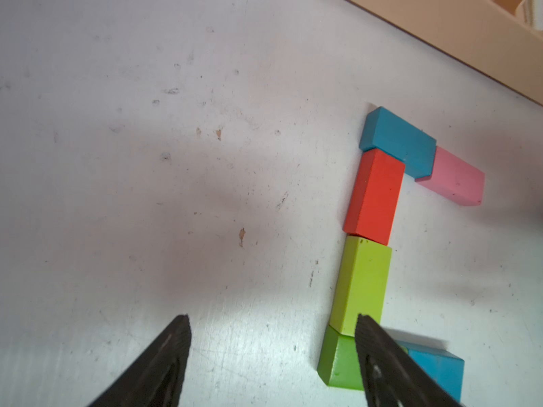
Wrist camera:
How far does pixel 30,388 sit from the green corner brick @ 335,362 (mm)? 158 millimeters.
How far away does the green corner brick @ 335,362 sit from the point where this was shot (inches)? 5.6 inches.
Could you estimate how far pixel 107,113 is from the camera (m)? 0.124 meters.
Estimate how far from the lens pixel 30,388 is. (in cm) 10.8 centimeters.
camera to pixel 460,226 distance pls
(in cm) 20.3 centimeters.
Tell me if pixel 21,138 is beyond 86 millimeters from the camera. Yes.
